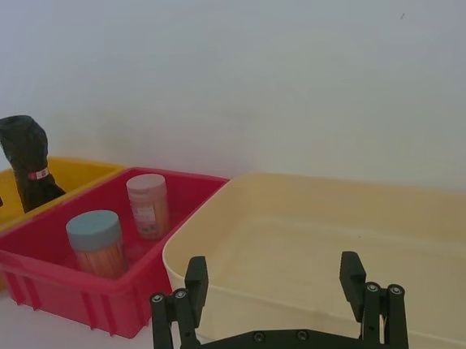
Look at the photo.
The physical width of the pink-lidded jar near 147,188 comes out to 46 millimetres.
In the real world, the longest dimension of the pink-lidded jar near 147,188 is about 88 millimetres.
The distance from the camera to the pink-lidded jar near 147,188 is 409 millimetres.
